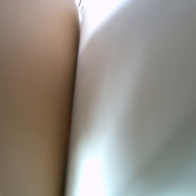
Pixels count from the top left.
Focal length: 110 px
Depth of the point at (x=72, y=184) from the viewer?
6.0 cm
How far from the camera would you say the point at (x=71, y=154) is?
7.6 cm
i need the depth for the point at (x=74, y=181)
6.2 cm
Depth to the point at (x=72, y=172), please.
7.1 cm
